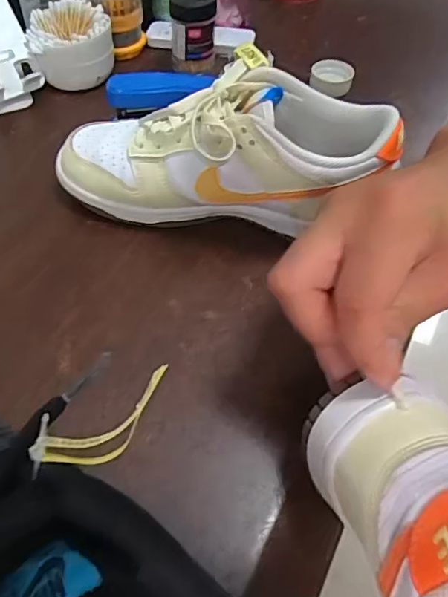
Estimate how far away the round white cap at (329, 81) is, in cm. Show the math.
Edge pixels: (309, 78), (354, 78)
Actual size ≈ 4.5 cm
Apparent size = 354 − 309 = 45 px
Focal length ≈ 520 px
Depth = focal length × actual size / apparent size = 520 × 4.5 / 45 = 52.0 cm
